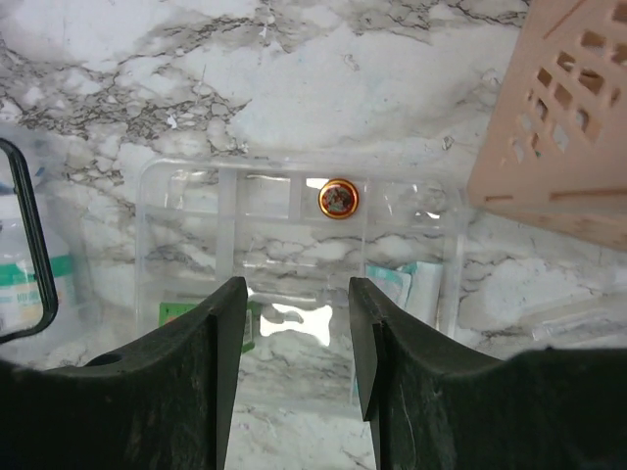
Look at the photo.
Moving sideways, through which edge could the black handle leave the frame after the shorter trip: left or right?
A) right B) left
B)
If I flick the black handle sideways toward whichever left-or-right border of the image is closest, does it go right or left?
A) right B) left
B)
